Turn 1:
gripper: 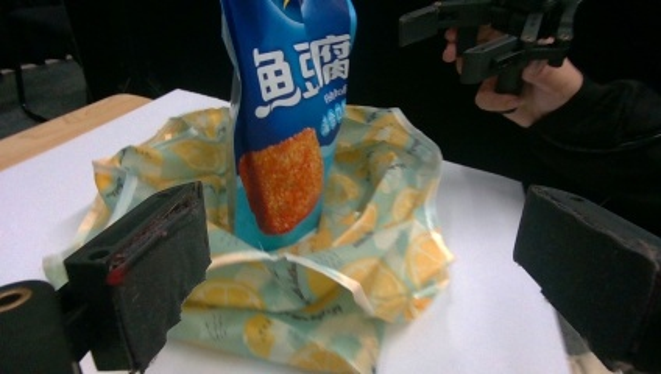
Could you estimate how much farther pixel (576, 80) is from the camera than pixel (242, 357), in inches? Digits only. 4.1
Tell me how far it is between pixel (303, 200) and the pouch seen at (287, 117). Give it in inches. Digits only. 2.8
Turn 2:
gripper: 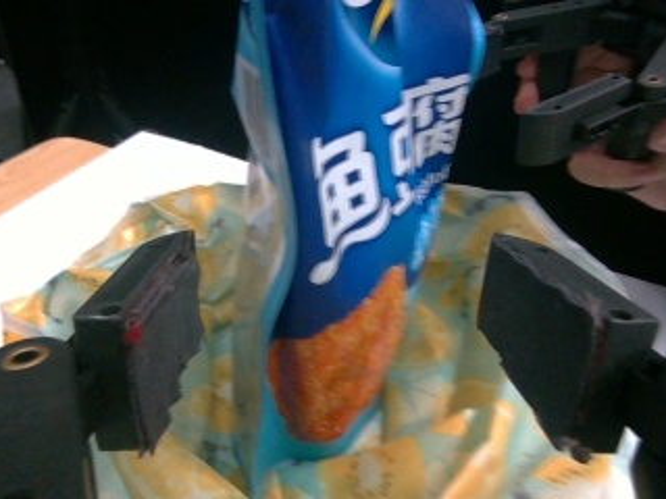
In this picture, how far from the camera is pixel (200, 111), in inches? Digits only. 49.6
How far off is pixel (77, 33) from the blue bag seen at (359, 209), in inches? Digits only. 50.7
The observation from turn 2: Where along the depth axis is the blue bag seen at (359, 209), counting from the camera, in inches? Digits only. 4.8
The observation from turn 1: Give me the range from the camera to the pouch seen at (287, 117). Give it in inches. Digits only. 8.6
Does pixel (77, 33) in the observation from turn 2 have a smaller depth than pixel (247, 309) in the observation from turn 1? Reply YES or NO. NO
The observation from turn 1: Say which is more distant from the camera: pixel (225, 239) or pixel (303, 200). pixel (303, 200)
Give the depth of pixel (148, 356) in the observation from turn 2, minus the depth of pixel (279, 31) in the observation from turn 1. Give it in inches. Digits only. -5.2
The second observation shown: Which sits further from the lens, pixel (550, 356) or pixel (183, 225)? pixel (183, 225)
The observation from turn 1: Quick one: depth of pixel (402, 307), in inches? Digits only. 7.8
